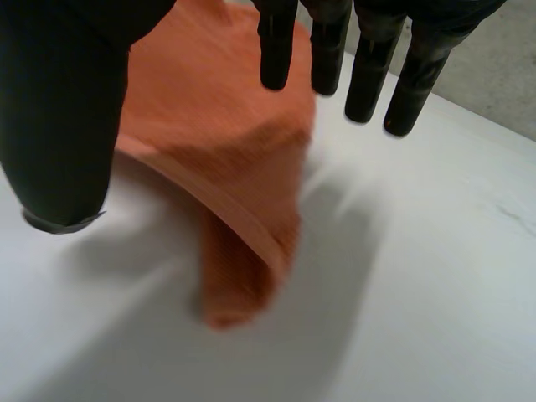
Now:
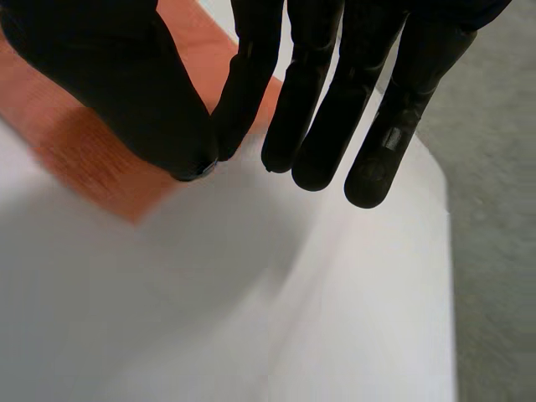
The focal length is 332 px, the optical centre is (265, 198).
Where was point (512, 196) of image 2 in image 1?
out of view
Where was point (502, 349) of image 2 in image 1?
out of view
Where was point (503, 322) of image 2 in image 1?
out of view
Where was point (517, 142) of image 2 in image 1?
out of view
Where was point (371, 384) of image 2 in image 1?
out of view
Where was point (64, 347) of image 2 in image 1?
out of view
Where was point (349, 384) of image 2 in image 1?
out of view
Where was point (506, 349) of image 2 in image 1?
out of view
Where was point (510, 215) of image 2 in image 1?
out of view
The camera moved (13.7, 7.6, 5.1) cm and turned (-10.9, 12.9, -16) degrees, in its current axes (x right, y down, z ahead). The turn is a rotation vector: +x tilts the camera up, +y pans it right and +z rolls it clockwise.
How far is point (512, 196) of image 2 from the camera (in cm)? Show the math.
In image 1: out of view, so can't triangulate
Depth by eye ≈ 54.4 cm
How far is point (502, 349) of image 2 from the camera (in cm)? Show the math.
In image 1: out of view, so can't triangulate
Depth by eye ≈ 66.9 cm
